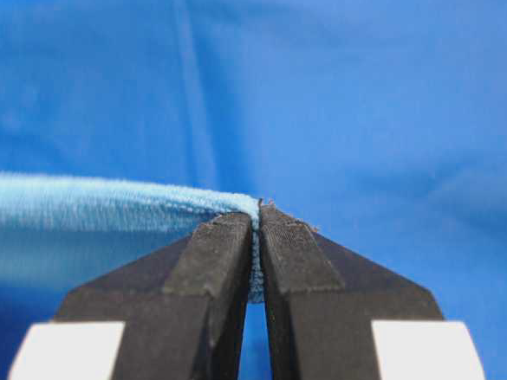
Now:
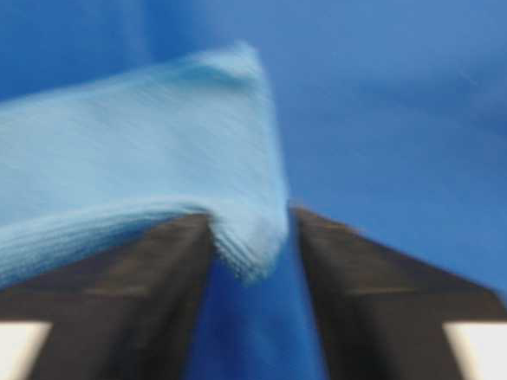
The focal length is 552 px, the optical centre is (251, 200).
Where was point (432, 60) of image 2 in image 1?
[380, 159]
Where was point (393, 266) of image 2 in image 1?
on the gripper
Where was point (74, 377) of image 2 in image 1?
on the gripper
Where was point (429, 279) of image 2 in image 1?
on the gripper
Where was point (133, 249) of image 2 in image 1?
on the gripper
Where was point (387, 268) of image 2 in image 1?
on the gripper
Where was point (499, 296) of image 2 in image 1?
on the gripper
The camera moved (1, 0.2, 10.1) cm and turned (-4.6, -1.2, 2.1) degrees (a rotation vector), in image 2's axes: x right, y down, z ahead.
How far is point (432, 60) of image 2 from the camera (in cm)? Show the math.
In image 1: (380, 159)
Lens distortion: small
Without the rotation = (380, 159) rotated by (4.6, 1.2, -2.1) degrees = (391, 109)
Disparity in y = 109 - 60 = 49 px
Pixels from centre = 109 - 200 = -91 px
Depth = (focal length * move down - pixels from centre * move ahead) / disparity = (552 * 0.2 - (-91) * 10.1) / 49 = (110.4 - (-919.1)) / 49 = 1029.5 / 49 = 21.0 cm
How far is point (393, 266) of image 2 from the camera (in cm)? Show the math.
In image 1: it moves with the camera, so can't triangulate
Depth by eye: about 11.2 cm
